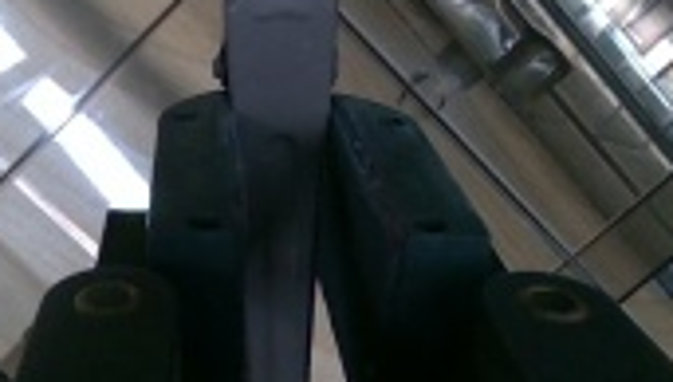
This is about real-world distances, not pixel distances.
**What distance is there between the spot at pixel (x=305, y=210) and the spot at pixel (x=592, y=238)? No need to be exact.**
That's roughly 140 mm.

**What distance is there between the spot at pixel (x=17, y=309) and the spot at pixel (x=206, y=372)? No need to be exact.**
That's roughly 142 mm.

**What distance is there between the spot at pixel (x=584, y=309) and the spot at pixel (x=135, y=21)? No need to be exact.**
That's roughly 143 mm.

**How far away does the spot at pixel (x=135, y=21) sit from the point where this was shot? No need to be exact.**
191 mm or so.

